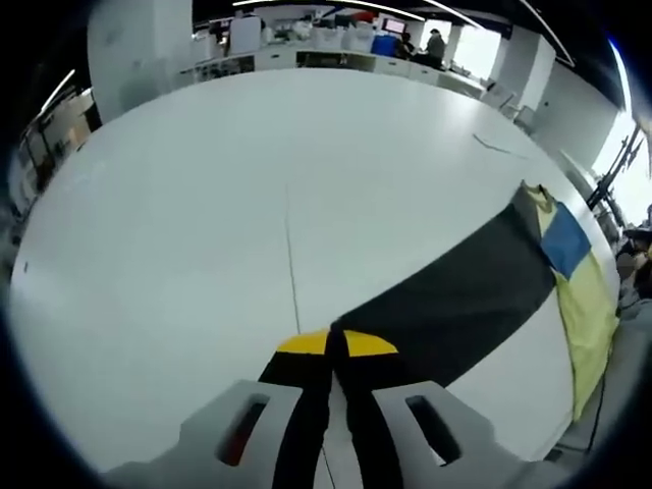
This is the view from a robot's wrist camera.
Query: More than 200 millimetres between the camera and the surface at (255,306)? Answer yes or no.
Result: no
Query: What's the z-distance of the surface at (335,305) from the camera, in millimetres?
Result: 153 millimetres
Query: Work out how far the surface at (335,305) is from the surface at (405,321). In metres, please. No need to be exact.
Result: 0.05 metres
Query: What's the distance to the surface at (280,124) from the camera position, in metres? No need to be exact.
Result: 0.31 metres
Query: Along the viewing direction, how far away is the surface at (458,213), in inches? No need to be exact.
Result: 9 inches
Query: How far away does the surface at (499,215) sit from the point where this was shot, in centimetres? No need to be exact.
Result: 24 centimetres
